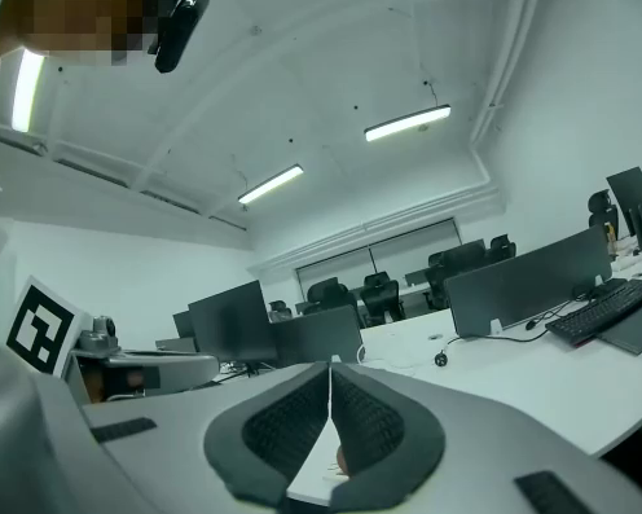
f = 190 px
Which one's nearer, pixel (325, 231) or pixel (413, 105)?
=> pixel (413, 105)
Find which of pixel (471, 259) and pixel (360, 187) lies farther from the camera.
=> pixel (360, 187)
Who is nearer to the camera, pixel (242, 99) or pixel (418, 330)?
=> pixel (418, 330)
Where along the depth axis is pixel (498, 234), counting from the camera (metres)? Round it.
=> 2.9
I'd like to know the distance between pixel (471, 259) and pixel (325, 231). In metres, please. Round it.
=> 3.0
